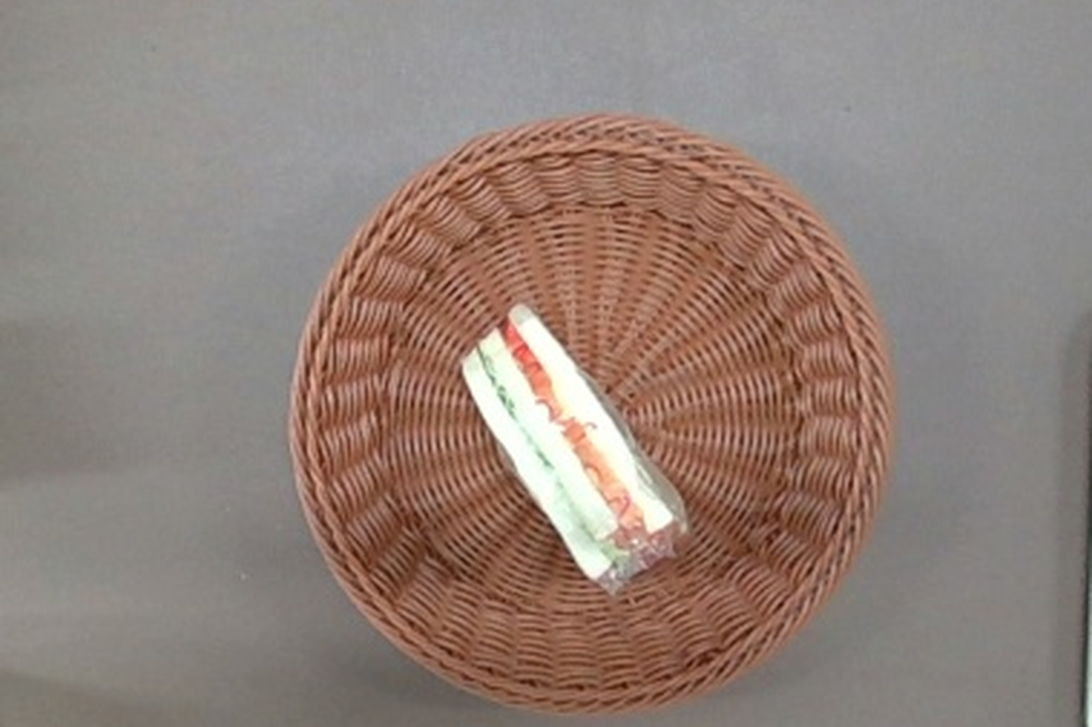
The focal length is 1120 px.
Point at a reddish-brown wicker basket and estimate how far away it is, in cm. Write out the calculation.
Location: (688, 280)
Opposite edges: (380, 626), (803, 203)
Size in pixels = sqrt((803 - 380)^2 + (626 - 203)^2) = 598 px
True size ≈ 29.0 cm
Distance from the camera = focal length * true size / size in pixels = 1120 * 29.0 / 598 = 54.3 cm
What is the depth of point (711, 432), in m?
0.582
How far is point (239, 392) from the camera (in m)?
0.602
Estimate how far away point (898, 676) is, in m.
0.621
